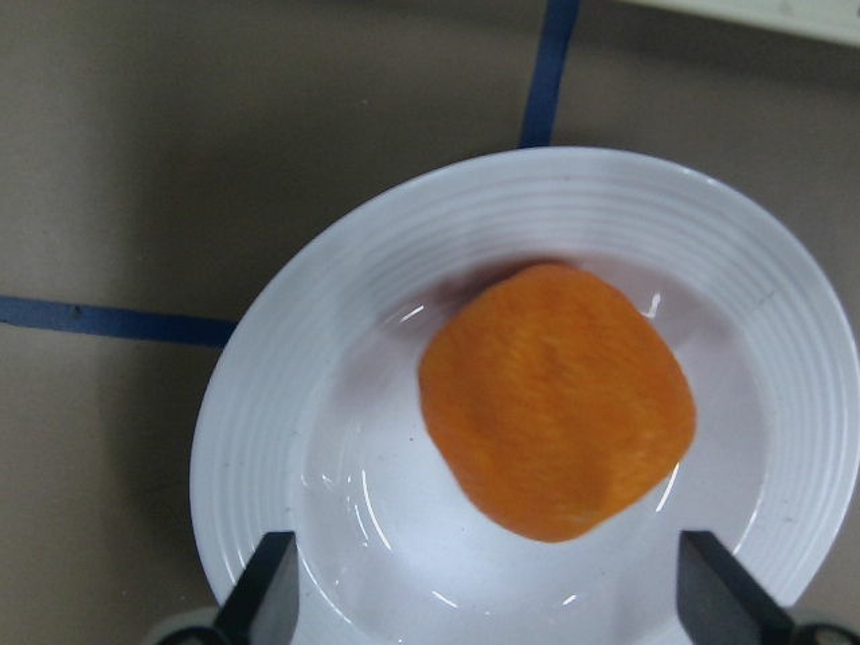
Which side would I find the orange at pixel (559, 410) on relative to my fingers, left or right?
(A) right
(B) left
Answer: (A) right
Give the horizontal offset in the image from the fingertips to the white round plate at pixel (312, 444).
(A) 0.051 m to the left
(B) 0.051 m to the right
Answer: (A) 0.051 m to the left
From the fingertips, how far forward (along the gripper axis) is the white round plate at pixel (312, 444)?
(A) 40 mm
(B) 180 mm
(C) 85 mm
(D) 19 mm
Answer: (A) 40 mm
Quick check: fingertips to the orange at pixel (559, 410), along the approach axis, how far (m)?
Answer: 0.013 m.
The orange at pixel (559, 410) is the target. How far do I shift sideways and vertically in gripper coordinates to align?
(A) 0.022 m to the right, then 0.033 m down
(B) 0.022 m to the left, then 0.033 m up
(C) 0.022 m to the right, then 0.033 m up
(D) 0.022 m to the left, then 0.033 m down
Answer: (C) 0.022 m to the right, then 0.033 m up
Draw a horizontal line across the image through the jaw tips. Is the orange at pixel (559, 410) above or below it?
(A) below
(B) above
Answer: (B) above
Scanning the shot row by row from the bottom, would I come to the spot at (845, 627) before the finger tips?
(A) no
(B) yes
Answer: (B) yes
